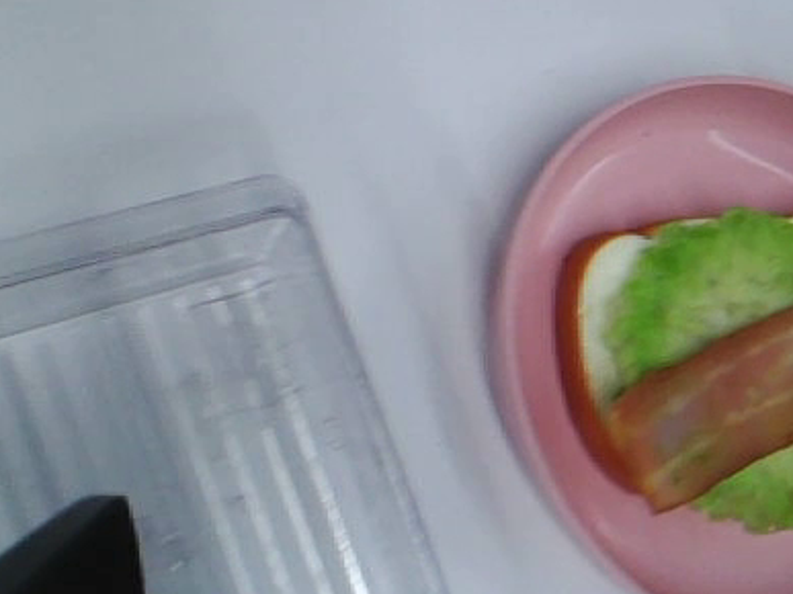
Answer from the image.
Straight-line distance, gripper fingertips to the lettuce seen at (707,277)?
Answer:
260 mm.
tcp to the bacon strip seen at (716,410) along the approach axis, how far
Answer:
207 mm.
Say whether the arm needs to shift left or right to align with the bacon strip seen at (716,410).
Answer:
Right.
